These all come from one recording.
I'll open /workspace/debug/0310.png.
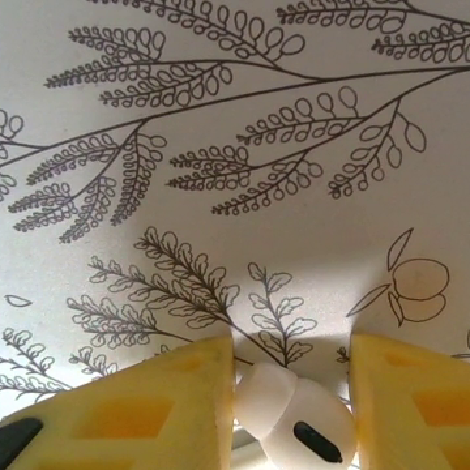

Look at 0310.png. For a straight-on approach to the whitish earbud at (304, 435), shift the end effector 0.2 cm right and 0.4 cm down.
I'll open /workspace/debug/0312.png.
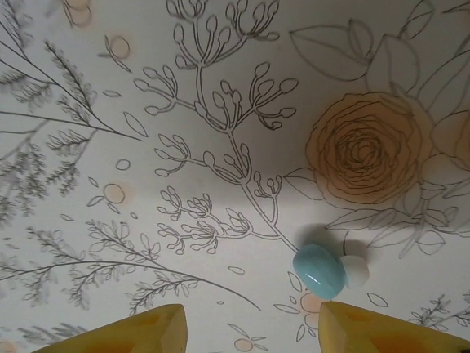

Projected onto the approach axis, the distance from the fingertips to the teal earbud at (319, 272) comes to 2.0 cm.
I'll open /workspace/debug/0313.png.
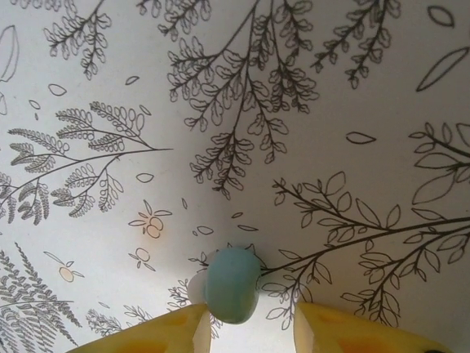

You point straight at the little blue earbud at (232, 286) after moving 0.6 cm left and 1.4 cm up.
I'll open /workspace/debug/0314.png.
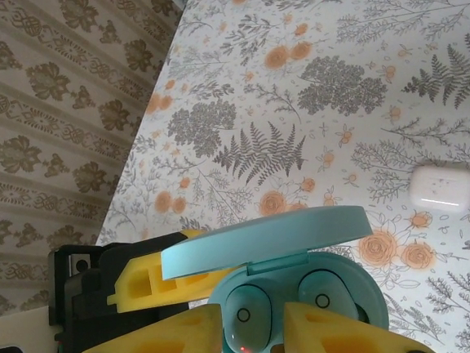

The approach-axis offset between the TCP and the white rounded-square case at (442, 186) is 22.3 cm.
